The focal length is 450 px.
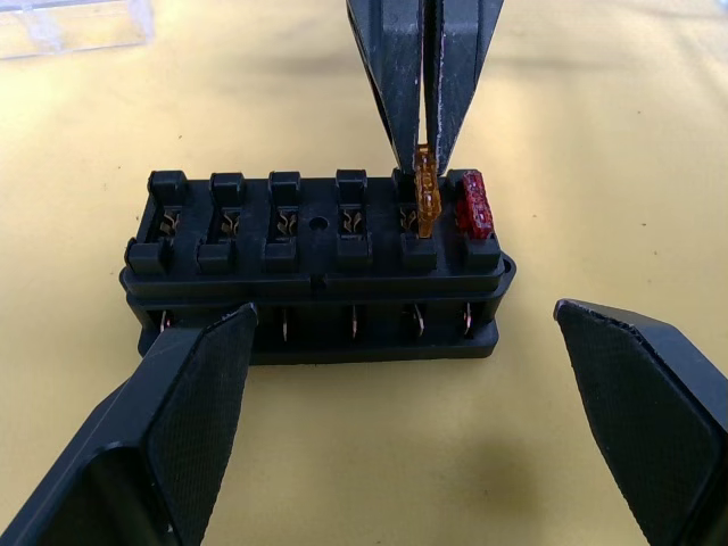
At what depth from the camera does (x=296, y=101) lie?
190 mm

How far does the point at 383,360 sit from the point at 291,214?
4.6cm

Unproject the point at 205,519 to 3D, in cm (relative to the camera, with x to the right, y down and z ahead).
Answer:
(-2.5, 4.0, 7.2)

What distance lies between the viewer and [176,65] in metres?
0.208

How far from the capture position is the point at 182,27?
0.750ft

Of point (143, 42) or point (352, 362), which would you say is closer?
point (352, 362)

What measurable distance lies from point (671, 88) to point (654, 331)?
17.6 centimetres

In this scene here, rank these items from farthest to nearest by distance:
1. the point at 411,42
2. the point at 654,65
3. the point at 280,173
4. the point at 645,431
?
the point at 654,65
the point at 280,173
the point at 411,42
the point at 645,431

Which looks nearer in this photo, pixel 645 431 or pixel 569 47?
pixel 645 431

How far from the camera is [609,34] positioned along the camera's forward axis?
223 millimetres

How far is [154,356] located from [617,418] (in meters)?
0.079

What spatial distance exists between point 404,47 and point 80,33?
8.33 inches

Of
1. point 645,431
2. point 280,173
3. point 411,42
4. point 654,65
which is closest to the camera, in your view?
point 645,431

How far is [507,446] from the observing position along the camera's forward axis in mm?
108

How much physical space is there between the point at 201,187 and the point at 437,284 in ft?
0.225

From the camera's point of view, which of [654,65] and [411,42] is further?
[654,65]

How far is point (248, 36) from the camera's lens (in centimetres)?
22.3

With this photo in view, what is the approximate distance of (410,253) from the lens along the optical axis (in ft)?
0.342

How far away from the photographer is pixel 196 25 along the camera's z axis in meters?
0.230

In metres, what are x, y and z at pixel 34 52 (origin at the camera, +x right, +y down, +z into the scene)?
(-0.156, -0.106, 0.214)

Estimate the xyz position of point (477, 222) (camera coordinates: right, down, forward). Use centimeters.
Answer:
(2.7, -1.2, 10.5)

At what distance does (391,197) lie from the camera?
12.0cm

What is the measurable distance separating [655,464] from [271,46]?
0.732 ft
